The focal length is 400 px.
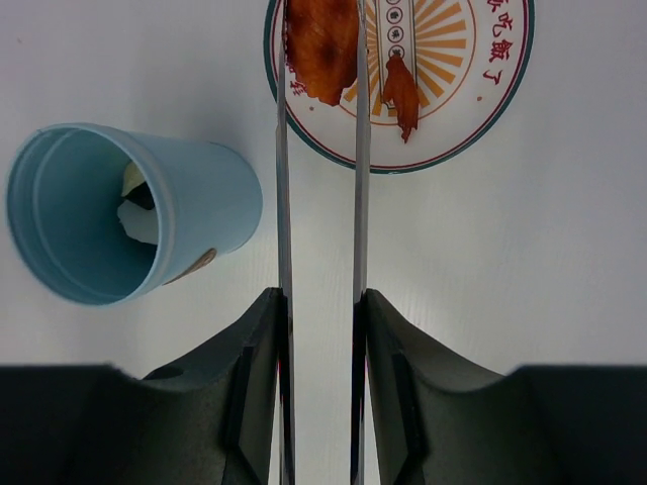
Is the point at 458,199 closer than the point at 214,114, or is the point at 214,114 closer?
the point at 458,199

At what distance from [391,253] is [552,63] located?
19.2 centimetres

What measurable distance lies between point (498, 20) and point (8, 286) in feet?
1.782

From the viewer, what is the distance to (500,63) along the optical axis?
0.292 m

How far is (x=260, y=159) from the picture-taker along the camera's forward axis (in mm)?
354

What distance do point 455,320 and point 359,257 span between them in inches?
3.99

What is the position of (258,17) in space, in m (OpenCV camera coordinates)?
(-0.059, -0.194, 0.332)

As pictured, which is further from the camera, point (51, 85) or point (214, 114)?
point (51, 85)

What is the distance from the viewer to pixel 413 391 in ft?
0.218

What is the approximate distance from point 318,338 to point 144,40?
1.038ft

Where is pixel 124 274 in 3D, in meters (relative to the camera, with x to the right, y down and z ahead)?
(-0.146, 0.020, 0.283)

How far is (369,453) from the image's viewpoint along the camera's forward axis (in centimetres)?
38.7

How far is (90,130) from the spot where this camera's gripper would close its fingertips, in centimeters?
16.2

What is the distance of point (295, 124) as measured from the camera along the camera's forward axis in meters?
0.320

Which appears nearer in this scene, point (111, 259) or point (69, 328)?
point (111, 259)

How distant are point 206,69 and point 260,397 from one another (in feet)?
1.082

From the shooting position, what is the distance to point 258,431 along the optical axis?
0.097 metres

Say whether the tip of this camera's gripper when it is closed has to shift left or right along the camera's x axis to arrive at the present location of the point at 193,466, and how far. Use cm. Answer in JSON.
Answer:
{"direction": "left", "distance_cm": 1.8}

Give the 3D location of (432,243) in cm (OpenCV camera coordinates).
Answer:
(9.0, -0.3, 33.9)

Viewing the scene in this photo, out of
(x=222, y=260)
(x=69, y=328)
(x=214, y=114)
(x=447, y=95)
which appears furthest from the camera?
(x=69, y=328)

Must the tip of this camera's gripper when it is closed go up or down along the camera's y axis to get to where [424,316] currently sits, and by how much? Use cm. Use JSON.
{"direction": "down", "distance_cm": 4.3}

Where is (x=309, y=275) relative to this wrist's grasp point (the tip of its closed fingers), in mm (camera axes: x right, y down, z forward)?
(-14, 7, 216)

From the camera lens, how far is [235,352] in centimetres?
8.8

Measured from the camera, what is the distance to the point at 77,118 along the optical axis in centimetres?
38.0

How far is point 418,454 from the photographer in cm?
6.4

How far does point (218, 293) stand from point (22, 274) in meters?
0.230

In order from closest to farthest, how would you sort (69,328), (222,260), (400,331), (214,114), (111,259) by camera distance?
(400,331)
(111,259)
(214,114)
(222,260)
(69,328)
